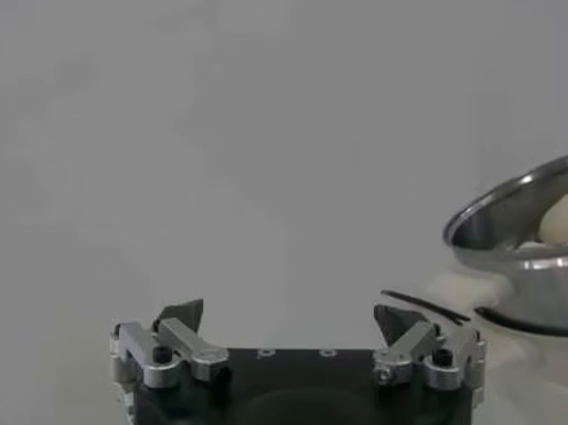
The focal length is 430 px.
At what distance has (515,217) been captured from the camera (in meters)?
0.501

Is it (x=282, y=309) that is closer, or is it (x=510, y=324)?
(x=510, y=324)

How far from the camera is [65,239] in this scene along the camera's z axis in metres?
0.626

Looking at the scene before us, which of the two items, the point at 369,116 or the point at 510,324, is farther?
the point at 369,116

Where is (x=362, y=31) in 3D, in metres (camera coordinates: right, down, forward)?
(0.112, -0.259, 0.615)

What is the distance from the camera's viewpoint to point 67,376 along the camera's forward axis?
2.115 ft

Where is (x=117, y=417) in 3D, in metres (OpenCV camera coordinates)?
(-0.262, 0.322, 0.654)

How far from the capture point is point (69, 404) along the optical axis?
648 millimetres

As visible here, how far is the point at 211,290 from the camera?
2.108ft

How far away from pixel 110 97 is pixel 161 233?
0.211 m

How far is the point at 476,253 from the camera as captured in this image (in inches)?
14.74

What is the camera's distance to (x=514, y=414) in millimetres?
483

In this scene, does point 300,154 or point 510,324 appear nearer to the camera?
point 510,324

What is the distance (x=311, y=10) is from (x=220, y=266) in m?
0.394

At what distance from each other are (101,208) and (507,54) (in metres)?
0.641

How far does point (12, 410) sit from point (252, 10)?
0.709 m

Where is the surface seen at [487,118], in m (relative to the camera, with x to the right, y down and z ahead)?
(0.299, -0.139, 0.641)

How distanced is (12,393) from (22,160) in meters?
0.363

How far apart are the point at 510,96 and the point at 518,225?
24.3 cm

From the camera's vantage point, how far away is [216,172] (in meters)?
0.627

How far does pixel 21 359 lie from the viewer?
25.17 inches
